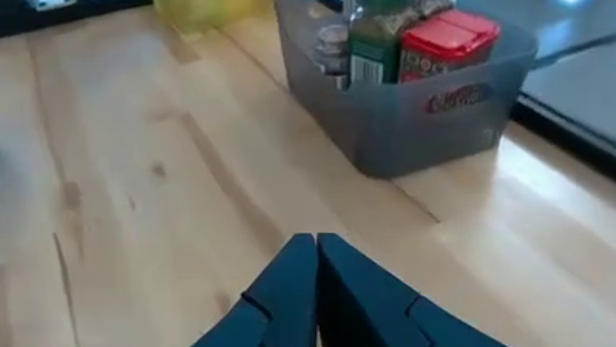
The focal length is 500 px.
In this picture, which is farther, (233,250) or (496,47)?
(496,47)

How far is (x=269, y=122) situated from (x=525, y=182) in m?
0.206

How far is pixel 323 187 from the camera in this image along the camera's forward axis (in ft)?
1.202

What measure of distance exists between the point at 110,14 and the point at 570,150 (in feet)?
1.850

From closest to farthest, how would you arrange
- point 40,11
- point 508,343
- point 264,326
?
point 264,326 < point 508,343 < point 40,11

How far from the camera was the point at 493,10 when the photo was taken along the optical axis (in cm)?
276.5

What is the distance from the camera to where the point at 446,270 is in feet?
0.997

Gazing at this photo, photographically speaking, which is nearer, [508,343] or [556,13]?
[508,343]

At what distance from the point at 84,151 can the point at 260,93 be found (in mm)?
167

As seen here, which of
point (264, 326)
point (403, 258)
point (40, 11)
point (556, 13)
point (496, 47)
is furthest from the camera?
point (556, 13)

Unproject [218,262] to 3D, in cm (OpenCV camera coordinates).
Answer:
(-5.7, 5.6, 31.3)

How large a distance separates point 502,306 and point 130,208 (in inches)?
9.82

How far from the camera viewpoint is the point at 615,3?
2750 mm

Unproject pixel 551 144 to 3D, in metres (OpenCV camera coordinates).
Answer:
(0.187, -0.023, 0.398)

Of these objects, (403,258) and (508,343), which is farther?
(403,258)

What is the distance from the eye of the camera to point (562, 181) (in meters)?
0.364

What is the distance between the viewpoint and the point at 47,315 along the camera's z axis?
0.284 m

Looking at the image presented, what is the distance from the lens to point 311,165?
0.386 metres

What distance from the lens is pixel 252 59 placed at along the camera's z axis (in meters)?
0.532

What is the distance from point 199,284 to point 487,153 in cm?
23.6

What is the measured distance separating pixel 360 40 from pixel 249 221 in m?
0.162

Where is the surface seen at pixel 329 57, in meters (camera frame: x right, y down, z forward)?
(0.017, -0.096, 0.421)

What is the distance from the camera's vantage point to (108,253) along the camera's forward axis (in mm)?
321
